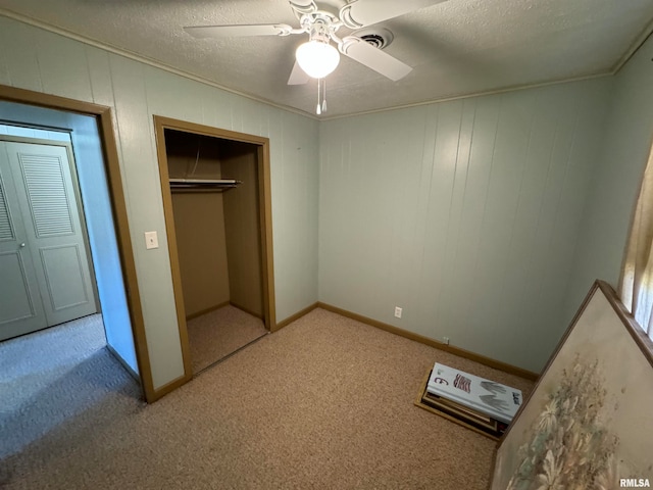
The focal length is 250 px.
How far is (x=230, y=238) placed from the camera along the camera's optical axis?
3299mm

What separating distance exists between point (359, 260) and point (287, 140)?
1.49 metres

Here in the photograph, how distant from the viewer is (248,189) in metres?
2.85

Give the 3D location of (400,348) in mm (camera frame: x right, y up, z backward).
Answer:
(739, -1034, -2541)

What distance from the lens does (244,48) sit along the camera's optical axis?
1397 millimetres

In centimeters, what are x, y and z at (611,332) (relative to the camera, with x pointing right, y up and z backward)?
(113, -35, -101)

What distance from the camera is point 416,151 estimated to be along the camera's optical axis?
2.33 metres

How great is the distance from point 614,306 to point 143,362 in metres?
2.65

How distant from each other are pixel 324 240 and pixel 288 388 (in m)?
1.65

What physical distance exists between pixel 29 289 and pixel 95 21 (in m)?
2.88

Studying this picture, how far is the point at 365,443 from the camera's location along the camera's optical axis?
1605 millimetres

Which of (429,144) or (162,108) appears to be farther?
(429,144)

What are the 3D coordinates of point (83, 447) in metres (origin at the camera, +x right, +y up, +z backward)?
(-1.48, -1.24, -1.55)

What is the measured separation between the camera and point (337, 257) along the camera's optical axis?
307 centimetres

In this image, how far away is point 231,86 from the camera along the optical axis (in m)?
1.96

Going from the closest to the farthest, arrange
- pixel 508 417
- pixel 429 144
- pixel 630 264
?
pixel 630 264 < pixel 508 417 < pixel 429 144

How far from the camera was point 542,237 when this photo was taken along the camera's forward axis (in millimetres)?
1917

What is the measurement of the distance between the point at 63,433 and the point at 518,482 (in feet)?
8.46

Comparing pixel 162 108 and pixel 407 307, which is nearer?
pixel 162 108

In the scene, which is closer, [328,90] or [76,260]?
[328,90]

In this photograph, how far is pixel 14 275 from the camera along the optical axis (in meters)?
2.54

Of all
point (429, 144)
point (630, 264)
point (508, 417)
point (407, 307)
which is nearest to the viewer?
point (630, 264)

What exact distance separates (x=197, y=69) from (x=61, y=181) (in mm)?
2342
